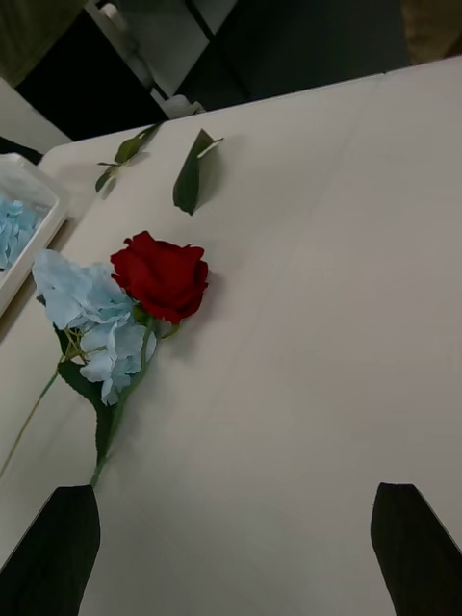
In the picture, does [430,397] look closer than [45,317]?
Yes

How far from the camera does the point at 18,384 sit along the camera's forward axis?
0.490 m

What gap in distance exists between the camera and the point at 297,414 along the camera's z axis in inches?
9.74

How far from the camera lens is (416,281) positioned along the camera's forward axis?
242mm

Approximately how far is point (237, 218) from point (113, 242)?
215mm

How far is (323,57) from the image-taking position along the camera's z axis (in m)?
1.763

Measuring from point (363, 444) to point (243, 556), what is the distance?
0.100 metres

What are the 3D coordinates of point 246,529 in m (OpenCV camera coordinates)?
(0.013, 0.136, 0.232)

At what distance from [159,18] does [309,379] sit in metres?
2.799

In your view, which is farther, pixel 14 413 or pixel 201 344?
pixel 14 413

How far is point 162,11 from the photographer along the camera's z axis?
2.306 m

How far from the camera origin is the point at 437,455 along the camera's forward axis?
0.193 m

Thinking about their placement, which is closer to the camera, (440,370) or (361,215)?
(440,370)

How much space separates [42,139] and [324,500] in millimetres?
2481

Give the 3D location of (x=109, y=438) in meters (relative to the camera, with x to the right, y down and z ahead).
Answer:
(-0.104, 0.115, 0.335)

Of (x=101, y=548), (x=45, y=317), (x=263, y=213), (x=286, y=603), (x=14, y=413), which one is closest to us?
(x=286, y=603)

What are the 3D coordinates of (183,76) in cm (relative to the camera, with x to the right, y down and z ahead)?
(-29.0, -157.6, 253.8)

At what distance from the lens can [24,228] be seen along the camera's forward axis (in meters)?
0.660

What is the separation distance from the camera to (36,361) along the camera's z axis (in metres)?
0.491

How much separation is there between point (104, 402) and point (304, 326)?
18.3 cm

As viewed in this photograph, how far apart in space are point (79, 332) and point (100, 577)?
7.95 inches

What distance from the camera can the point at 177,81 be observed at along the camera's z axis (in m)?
2.524

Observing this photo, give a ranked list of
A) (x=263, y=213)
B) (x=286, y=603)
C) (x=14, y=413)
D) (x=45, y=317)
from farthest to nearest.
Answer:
(x=45, y=317)
(x=14, y=413)
(x=263, y=213)
(x=286, y=603)
